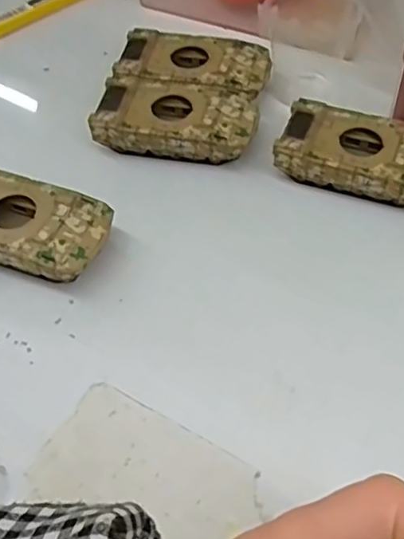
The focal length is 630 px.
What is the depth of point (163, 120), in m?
0.379
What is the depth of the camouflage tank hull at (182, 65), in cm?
41.9
